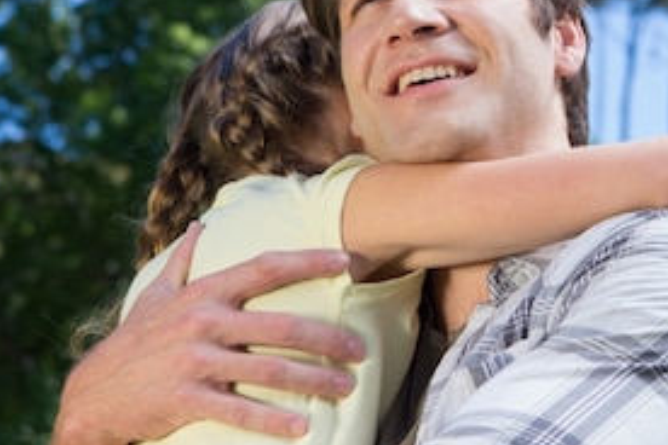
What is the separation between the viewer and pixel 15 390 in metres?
18.6

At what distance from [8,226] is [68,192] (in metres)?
0.71

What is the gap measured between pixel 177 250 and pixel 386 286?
0.94 ft

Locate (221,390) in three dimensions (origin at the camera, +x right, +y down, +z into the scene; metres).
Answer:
(-0.11, 0.17, 1.96)

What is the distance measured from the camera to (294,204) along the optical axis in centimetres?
221

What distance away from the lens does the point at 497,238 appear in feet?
6.84

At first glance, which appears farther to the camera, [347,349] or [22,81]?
[22,81]

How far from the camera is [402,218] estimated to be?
209 centimetres

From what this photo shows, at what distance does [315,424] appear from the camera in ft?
6.37

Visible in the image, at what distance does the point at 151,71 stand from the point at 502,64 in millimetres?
18312

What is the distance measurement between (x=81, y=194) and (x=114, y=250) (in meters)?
0.74

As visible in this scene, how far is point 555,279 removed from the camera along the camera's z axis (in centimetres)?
194

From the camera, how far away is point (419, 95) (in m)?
2.16

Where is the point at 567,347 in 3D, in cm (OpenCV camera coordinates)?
(21, 11, 174)

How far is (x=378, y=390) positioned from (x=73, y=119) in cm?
1891

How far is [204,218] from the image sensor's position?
2.30 meters

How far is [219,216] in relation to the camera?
2272mm

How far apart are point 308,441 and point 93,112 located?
19111mm

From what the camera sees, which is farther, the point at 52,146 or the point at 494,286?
the point at 52,146

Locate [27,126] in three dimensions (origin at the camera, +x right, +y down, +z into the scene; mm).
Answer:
(-3259, -1016, 20997)

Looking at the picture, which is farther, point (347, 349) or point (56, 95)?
point (56, 95)
